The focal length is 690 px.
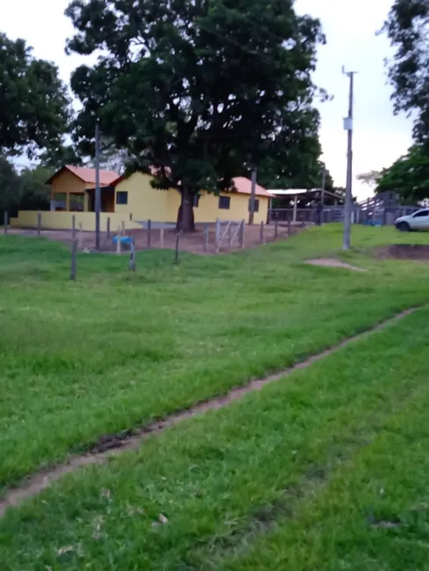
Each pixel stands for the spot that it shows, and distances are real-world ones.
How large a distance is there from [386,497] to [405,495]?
15 cm

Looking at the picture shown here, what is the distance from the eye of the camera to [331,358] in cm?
891

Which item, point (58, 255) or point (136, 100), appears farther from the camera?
point (136, 100)

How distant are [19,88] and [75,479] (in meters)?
34.2

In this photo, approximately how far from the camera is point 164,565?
3.63m

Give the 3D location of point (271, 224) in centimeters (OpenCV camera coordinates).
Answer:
(451, -482, 5422)

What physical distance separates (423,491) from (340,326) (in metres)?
6.82

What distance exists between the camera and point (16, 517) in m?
4.11

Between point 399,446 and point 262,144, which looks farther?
point 262,144

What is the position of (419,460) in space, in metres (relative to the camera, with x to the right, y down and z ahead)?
(1.56, 1.33, 5.23)

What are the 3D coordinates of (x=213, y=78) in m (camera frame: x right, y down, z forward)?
(-0.06, -10.03, 33.28)

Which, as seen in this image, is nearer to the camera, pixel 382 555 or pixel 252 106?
pixel 382 555

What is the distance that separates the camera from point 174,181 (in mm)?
37688

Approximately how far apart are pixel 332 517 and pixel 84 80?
35464 mm

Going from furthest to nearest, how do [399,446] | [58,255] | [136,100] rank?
[136,100] → [58,255] → [399,446]

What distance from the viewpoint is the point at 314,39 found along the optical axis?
120 feet

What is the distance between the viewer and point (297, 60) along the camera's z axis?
34.6 m

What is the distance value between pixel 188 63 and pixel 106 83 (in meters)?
4.87

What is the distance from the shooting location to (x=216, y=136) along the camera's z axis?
36438 mm

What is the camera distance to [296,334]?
10711 mm

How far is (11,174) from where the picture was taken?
50.2 metres

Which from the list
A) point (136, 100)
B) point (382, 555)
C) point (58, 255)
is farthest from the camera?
point (136, 100)

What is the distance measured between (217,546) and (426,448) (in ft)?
7.75
